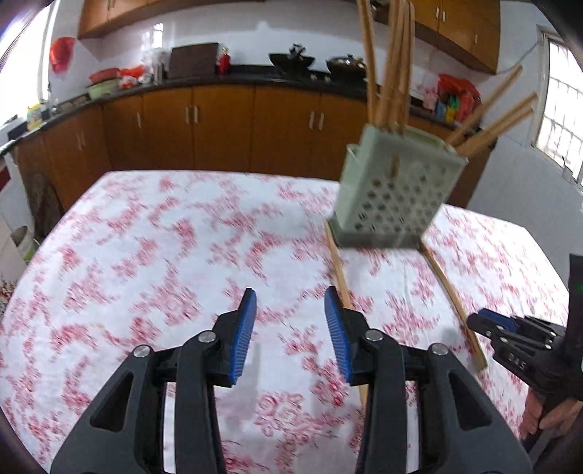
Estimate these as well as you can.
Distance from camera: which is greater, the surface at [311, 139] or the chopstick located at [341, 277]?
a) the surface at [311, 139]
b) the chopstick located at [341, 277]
a
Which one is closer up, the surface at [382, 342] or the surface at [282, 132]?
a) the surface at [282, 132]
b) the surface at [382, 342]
b
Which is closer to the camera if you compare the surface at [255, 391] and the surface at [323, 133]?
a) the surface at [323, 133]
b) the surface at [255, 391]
b
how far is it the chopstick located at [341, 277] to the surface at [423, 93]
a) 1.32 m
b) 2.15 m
b
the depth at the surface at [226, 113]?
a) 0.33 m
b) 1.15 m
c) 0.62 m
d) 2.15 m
b
